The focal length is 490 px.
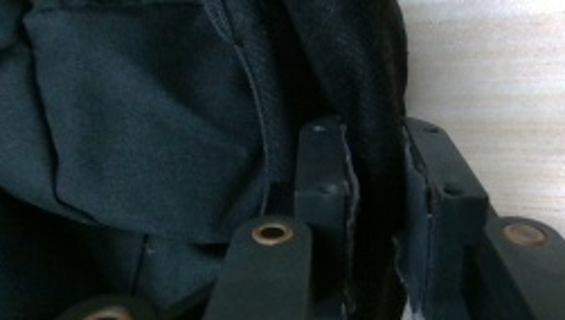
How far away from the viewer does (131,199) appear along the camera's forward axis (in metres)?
0.117

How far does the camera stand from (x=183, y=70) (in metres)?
0.119

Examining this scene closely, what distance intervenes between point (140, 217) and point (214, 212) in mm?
20

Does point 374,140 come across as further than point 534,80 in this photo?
No

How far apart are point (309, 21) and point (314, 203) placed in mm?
33

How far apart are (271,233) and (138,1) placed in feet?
0.269

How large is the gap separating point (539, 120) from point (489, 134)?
0.042 ft

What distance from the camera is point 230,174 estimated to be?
10.9 cm

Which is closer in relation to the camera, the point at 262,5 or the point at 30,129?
the point at 262,5

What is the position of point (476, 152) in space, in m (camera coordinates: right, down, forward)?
(0.053, -0.002, 0.130)

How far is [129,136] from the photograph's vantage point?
0.387 feet

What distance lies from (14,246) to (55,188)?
0.032 m

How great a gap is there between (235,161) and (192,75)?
23 mm

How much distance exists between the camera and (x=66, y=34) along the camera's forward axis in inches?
4.80

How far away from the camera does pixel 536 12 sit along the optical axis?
117mm

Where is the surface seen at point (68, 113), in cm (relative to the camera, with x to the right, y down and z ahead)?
(-5.1, -1.1, 12.1)

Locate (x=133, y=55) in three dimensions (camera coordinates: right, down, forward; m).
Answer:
(-0.035, -0.025, 0.119)

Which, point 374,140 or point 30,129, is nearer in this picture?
point 374,140

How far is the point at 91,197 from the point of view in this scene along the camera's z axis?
11.9 cm

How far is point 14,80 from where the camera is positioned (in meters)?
0.124

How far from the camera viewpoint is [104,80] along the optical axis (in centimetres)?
12.0
